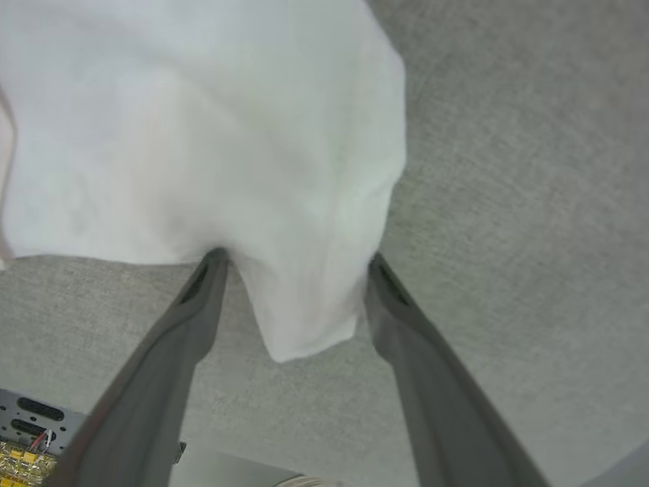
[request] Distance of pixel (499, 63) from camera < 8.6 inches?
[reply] yes
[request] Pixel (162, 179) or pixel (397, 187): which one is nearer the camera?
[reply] pixel (162, 179)
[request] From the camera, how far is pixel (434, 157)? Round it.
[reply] 4 inches
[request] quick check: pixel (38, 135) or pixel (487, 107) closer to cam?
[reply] pixel (38, 135)
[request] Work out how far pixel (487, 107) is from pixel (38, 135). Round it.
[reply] 5 inches
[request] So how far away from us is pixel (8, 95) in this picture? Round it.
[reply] 3 inches
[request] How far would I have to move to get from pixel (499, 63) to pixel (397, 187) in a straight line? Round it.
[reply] 2 inches
